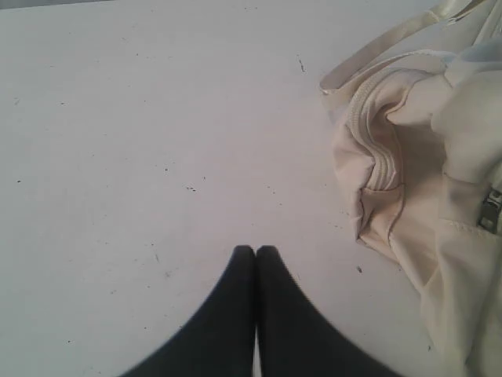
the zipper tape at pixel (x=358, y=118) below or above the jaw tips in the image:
above
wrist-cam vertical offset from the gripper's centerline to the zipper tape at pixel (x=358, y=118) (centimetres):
up 2.1
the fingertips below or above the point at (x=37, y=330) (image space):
above
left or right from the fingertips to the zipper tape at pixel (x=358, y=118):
right
